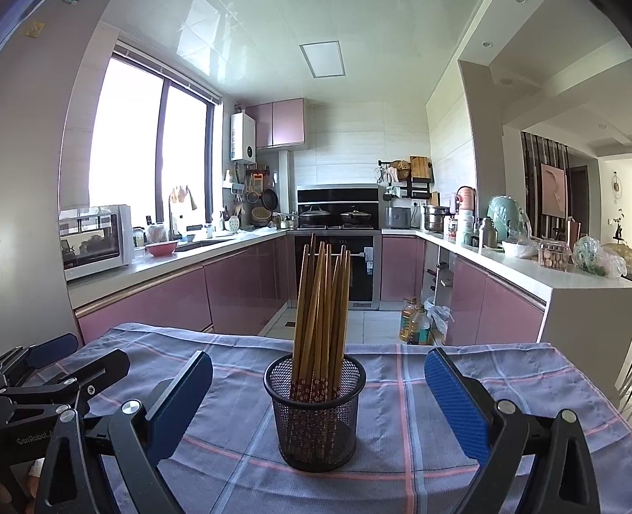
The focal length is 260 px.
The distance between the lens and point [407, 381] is 321 mm.
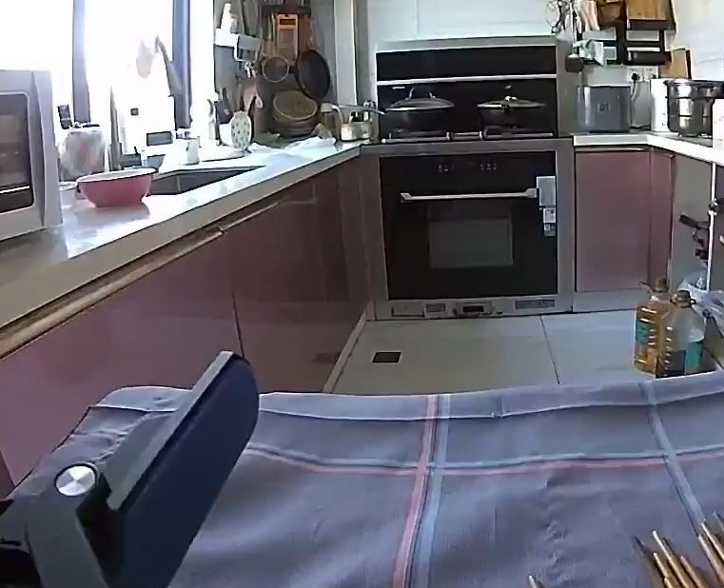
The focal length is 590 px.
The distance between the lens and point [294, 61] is 2764 mm.
